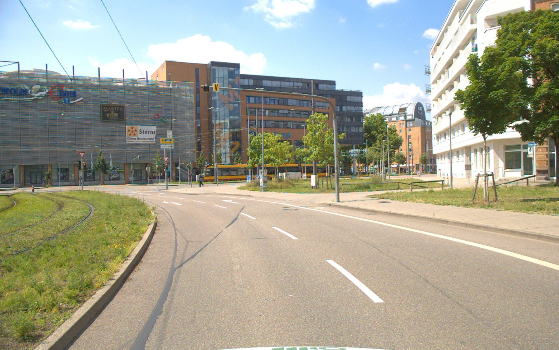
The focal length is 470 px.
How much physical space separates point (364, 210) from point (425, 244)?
10.3 m

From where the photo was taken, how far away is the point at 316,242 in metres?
11.2

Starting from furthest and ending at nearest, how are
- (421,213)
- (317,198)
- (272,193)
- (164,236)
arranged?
(272,193)
(317,198)
(421,213)
(164,236)

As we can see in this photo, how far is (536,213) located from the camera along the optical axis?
14518mm

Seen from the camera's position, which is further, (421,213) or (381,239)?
(421,213)

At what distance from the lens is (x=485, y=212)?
15954mm

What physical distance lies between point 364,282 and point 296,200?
893 inches

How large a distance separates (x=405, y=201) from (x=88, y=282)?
1851cm

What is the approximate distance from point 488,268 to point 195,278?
4.75m

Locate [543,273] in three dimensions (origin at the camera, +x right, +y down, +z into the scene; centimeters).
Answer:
(404, 144, 720)

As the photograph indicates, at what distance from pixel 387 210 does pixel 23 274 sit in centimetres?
1468

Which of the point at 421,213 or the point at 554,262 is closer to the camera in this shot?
the point at 554,262

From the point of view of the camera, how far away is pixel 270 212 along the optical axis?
20.9 m

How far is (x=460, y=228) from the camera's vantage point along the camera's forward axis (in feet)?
43.8

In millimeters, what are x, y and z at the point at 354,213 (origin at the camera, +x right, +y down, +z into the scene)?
(3138, 1532, 19596)

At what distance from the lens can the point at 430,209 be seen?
18.3 meters

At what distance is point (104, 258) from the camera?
28.1 ft

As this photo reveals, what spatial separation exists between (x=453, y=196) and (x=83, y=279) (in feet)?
70.2

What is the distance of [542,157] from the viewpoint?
138 ft

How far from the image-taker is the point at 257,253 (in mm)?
9624

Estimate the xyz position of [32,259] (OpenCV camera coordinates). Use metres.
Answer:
(-4.31, 1.41, 8.29)

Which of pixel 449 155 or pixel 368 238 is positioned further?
pixel 449 155

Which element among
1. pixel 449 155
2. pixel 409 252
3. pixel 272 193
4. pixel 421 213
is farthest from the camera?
pixel 449 155
